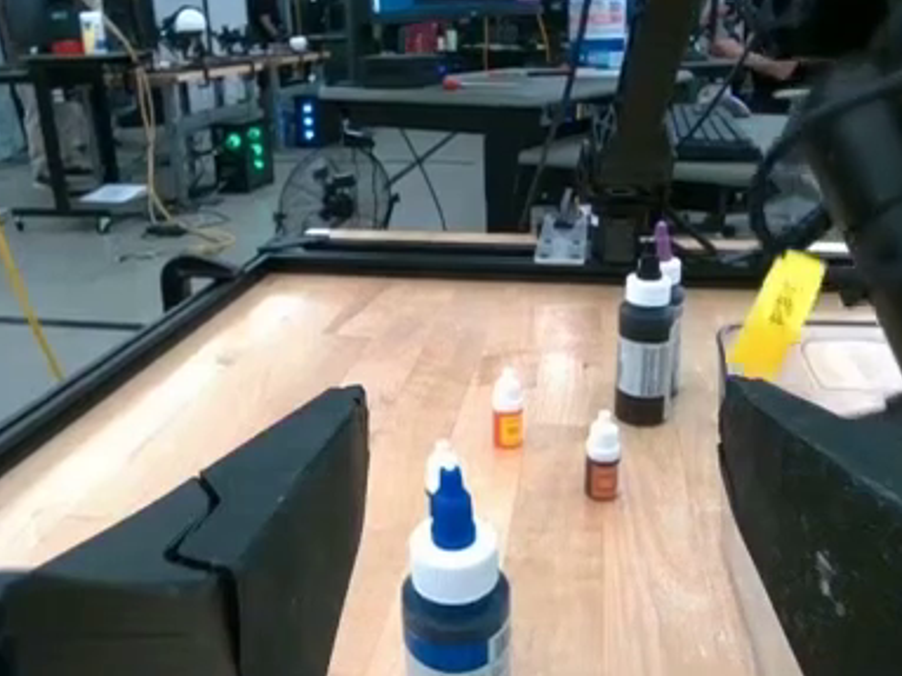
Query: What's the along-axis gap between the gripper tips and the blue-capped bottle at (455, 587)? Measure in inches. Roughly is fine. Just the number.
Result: 3
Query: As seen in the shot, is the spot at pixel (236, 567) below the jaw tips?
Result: yes
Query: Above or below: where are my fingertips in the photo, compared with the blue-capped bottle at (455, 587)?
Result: above
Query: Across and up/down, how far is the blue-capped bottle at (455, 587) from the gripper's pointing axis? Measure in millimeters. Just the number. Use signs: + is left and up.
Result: [14, -112]
